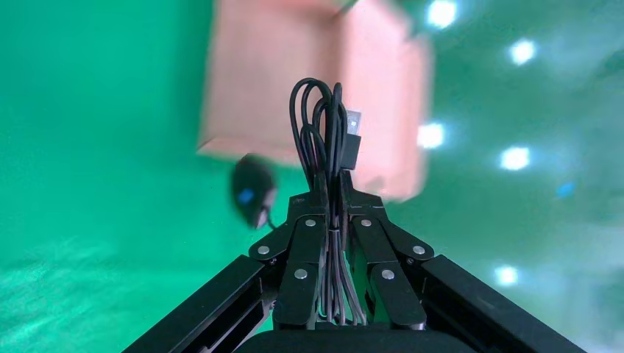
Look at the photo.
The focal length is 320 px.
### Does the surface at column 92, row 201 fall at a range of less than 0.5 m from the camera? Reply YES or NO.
YES

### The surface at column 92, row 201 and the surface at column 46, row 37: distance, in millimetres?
171 mm

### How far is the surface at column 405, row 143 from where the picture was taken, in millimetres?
516 mm

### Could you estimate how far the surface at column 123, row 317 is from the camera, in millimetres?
341 mm

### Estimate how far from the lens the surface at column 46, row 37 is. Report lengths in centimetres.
32.1 cm

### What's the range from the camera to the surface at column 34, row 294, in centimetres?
30.9 cm

